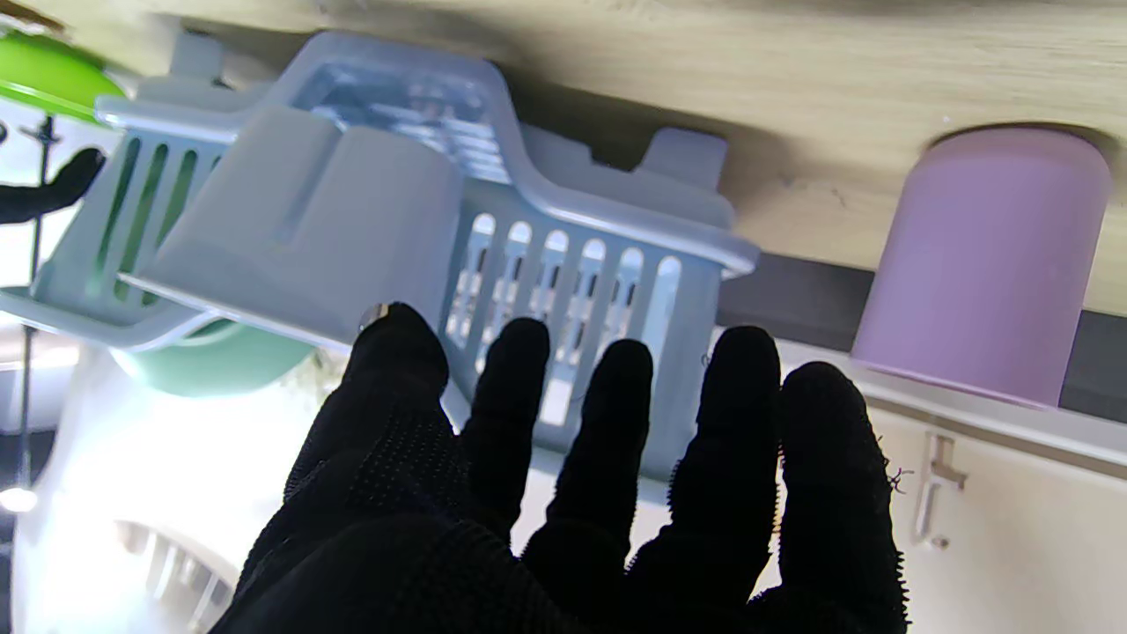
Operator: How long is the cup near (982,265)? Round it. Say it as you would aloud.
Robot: Eleven centimetres.
